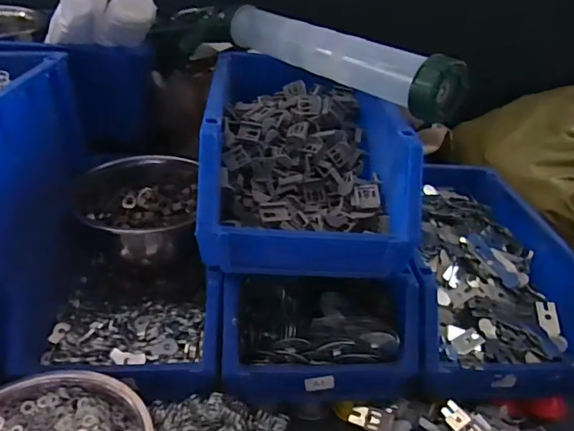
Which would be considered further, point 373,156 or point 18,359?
point 373,156

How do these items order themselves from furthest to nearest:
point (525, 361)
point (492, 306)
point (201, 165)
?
point (492, 306) > point (525, 361) > point (201, 165)

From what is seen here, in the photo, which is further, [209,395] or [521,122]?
[521,122]

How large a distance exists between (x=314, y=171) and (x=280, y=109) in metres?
0.10

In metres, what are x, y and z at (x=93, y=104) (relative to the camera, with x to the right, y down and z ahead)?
(-0.265, -0.153, 0.655)

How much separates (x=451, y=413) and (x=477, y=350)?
0.09 metres

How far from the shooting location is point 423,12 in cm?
84.4

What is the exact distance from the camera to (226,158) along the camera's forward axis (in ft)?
1.82

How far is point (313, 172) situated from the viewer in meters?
0.56

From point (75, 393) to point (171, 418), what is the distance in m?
0.10

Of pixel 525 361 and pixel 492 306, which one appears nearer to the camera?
pixel 525 361

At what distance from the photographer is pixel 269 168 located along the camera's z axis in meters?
0.55

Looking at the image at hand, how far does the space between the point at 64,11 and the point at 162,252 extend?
328mm

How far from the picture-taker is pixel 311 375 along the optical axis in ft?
1.58

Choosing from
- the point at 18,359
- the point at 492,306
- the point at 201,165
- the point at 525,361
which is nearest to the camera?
the point at 201,165

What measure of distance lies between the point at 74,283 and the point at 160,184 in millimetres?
172

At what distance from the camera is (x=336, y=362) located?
49.0cm

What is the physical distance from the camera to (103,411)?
44.1 cm

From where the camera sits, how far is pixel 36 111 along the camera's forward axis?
532mm

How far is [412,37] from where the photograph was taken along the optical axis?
874 millimetres

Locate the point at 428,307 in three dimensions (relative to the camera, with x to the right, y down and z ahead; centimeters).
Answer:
(14.3, 9.3, 48.3)

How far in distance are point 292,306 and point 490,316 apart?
235 millimetres

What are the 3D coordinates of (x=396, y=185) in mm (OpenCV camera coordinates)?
(103, -28, 449)
